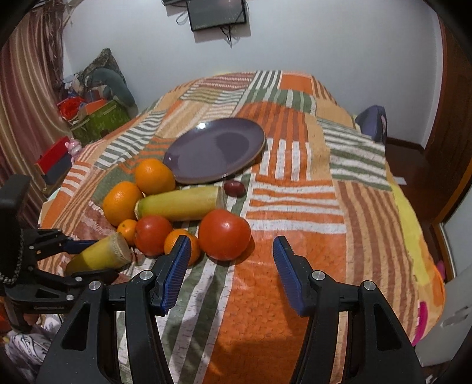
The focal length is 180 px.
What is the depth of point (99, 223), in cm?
22.6
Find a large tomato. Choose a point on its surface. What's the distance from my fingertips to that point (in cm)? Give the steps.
Where the fingertips would meet: at (232, 246), depth ≈ 12.9 cm
Large tomato: at (225, 234), depth ≈ 15.4 cm
Ahead = object depth − fingertip depth = 15.4 − 12.9 = 2.5 cm
Right of the fingertips ≈ -0.6 cm
Down from the fingertips ≈ -0.4 cm
Distance = √(ahead² + right² + down²) = √(2.5² + (-0.6)² + (-0.4)²) = 2.6 cm
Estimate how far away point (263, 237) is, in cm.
18.5
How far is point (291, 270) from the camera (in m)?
0.08
